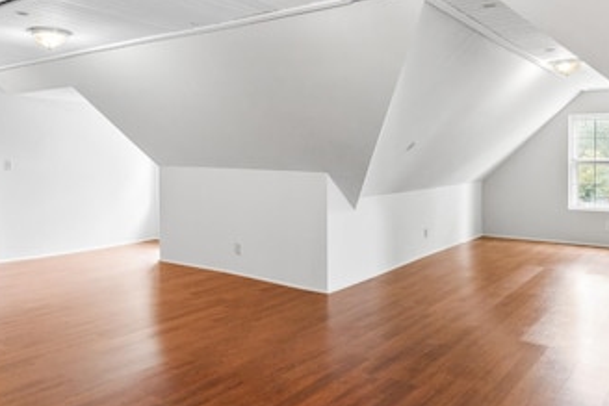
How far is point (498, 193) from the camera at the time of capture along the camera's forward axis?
29.2 feet

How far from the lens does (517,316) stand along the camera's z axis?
4.81 m

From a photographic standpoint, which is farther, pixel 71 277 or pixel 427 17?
pixel 71 277

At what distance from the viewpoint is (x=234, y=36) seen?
403 cm

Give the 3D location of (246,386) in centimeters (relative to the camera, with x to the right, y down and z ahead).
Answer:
(-34, 104, 330)

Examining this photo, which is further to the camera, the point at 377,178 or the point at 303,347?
the point at 377,178

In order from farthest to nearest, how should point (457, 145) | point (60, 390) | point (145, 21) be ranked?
1. point (457, 145)
2. point (145, 21)
3. point (60, 390)

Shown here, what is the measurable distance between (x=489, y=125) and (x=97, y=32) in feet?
14.0

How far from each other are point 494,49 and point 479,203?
4603 mm

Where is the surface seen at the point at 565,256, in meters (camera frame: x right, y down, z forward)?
(3.25, 0.65, 7.39)

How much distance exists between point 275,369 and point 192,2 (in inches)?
91.7

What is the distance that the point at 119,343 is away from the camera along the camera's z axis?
3.97m

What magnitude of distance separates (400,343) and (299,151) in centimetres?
194

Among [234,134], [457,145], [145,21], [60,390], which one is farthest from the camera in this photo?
[457,145]

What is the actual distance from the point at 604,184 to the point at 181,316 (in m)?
6.28

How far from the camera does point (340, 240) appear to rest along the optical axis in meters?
5.60

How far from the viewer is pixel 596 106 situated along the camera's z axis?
26.3 ft

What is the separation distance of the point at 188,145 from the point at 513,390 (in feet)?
12.9

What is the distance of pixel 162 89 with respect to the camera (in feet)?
16.7

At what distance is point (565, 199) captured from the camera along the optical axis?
8324mm

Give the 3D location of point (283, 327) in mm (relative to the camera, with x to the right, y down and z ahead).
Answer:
(-173, 940, 4418)

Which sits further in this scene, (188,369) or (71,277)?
(71,277)

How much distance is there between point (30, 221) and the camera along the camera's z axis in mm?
6978
